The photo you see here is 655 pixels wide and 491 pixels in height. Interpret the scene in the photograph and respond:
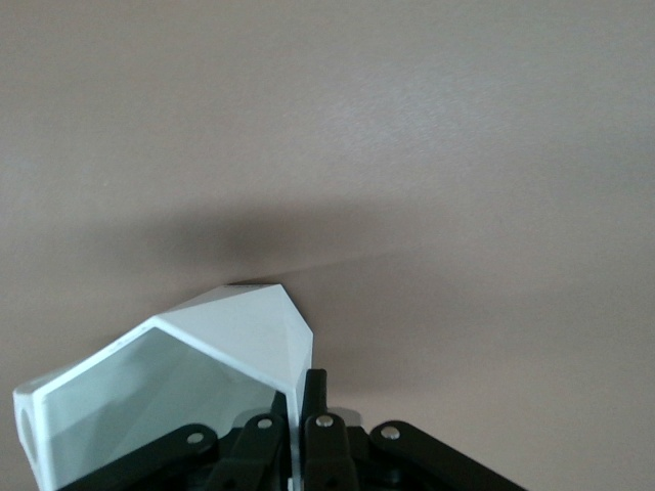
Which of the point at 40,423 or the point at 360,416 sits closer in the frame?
the point at 40,423

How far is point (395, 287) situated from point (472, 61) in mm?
119

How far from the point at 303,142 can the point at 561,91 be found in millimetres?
129

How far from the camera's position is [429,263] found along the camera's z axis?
210 millimetres

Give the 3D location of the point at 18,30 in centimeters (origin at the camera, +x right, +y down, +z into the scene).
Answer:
(-15.2, -10.6, 19.2)

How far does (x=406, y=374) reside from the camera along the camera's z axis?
0.727ft

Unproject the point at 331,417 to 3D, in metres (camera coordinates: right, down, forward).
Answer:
(0.000, 0.051, 0.119)

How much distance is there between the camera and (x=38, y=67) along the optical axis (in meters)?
0.195

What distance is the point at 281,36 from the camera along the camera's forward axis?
19.0cm

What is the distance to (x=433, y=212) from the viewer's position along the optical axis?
0.671 ft

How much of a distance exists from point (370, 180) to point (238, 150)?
0.226 ft

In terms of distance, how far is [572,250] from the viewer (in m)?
0.206

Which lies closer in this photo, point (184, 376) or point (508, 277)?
point (184, 376)

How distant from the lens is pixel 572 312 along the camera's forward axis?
21.2 cm

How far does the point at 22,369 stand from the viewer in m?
0.226

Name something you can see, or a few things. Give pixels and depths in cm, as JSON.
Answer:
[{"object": "cup", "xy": [184, 389], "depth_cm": 18.3}]

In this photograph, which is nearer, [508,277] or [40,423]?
[40,423]

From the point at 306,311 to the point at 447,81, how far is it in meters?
0.138
